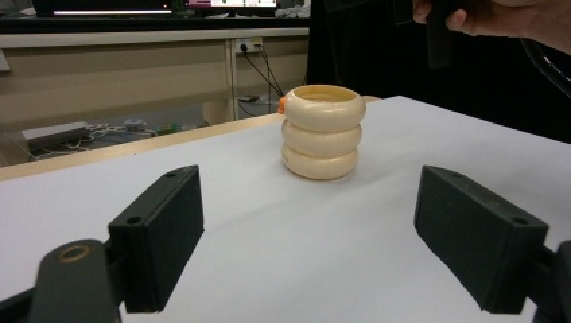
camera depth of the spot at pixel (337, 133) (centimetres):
34
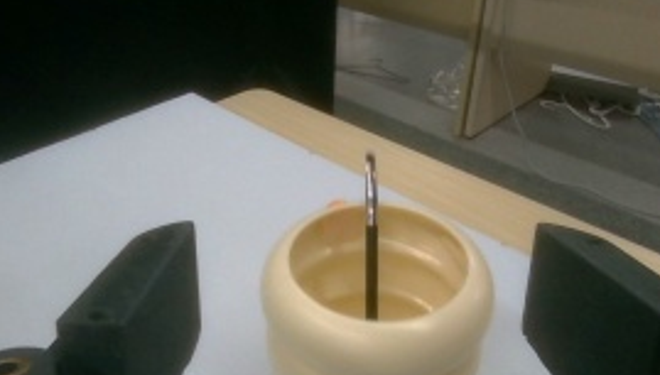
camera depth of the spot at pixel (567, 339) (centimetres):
9
